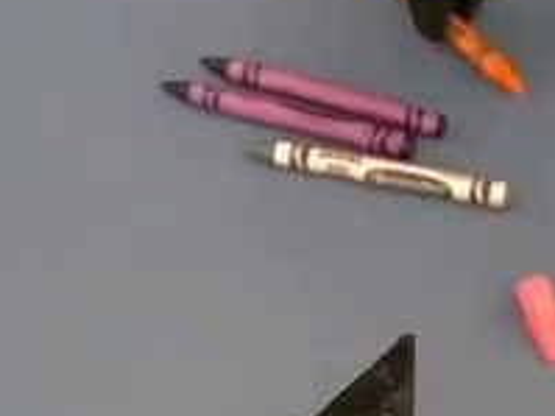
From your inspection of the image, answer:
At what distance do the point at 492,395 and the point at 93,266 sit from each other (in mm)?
128

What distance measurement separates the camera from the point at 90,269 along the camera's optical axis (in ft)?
0.952

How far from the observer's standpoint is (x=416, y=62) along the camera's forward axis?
327 millimetres

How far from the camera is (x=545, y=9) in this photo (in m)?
0.337

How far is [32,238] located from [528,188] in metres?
0.160

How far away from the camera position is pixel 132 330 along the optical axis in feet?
0.908

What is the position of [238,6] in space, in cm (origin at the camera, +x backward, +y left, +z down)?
(-35.1, 1.4, -7.7)

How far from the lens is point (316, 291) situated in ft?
0.912

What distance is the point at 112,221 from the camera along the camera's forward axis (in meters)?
0.299

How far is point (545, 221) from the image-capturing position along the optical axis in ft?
0.930

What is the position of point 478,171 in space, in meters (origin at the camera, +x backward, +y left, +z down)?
(-0.298, -0.068, -0.012)

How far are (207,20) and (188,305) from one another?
0.120m

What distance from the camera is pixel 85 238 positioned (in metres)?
0.297

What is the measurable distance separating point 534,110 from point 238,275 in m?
0.119

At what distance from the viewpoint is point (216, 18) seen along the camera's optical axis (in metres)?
0.348

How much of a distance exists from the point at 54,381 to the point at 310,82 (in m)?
0.128

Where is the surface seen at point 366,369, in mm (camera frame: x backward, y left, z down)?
(-87, -9, 16)

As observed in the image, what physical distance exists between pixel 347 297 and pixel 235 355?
0.037 m
